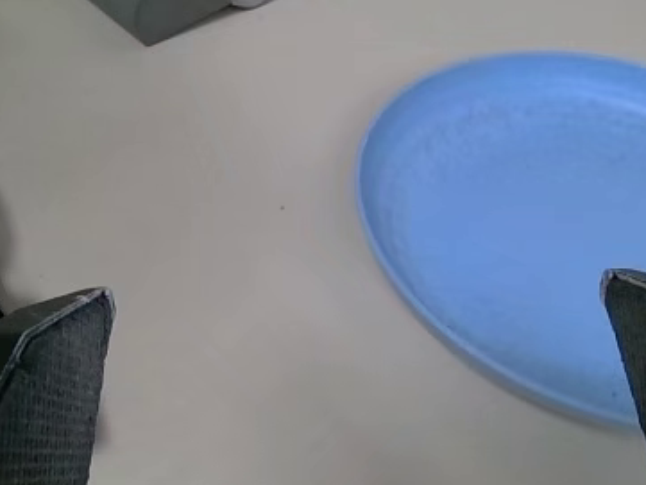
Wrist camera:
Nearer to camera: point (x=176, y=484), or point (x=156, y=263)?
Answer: Point (x=176, y=484).
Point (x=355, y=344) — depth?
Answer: 23.2 cm.
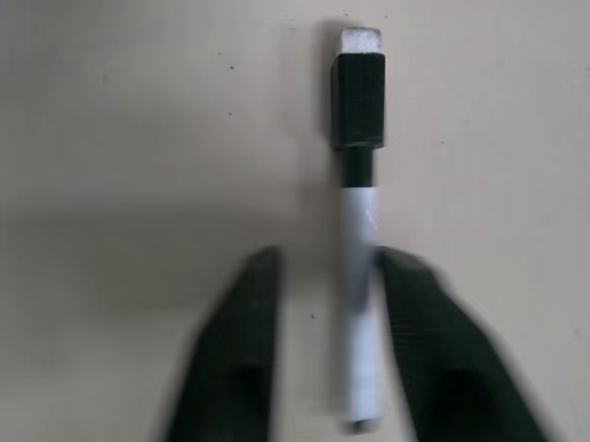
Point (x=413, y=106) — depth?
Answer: 10.0 cm.
